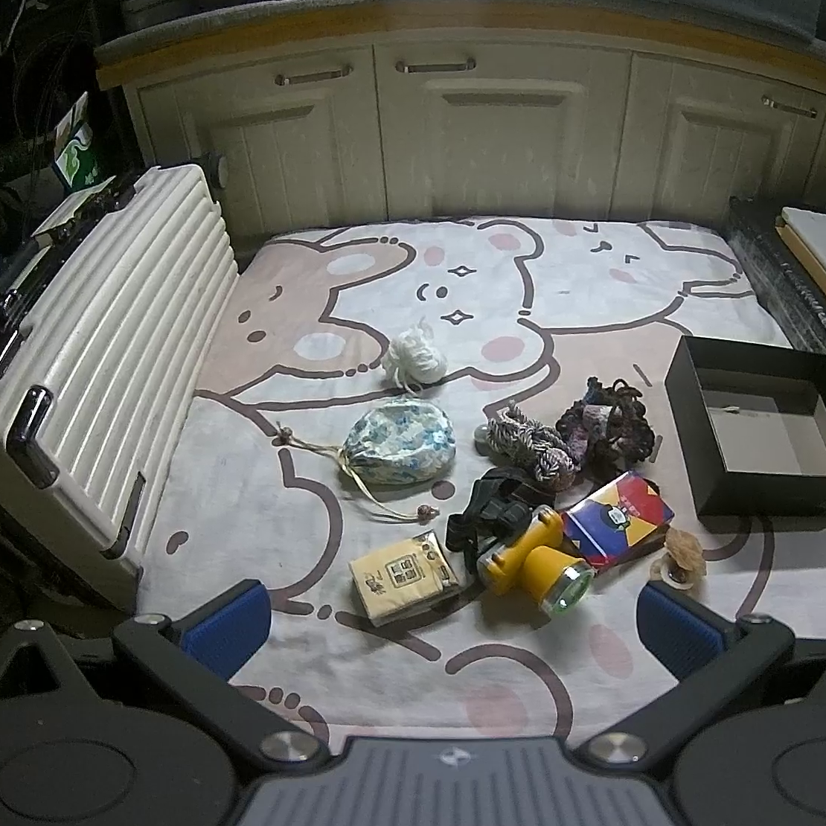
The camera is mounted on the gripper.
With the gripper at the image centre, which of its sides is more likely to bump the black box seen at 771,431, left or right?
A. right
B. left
A. right

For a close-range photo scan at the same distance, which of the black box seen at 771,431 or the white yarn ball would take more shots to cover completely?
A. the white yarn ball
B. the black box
B. the black box

